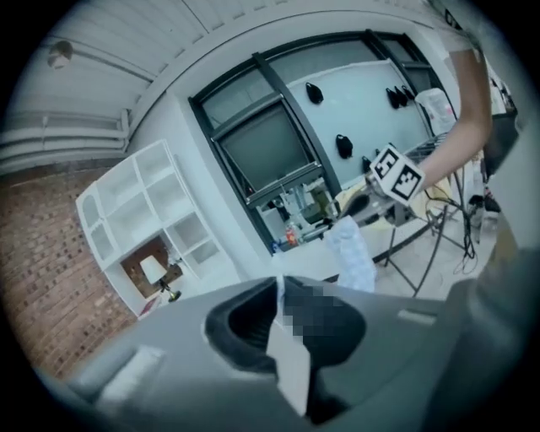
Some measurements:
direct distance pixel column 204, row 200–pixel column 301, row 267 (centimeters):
107
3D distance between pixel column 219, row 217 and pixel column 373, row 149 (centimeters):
167
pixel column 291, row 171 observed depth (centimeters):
147
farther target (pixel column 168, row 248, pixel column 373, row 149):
pixel column 373, row 149
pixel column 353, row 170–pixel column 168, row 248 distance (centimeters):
188
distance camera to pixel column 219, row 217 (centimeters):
107
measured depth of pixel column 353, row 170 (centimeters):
116
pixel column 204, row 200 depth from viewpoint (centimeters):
104
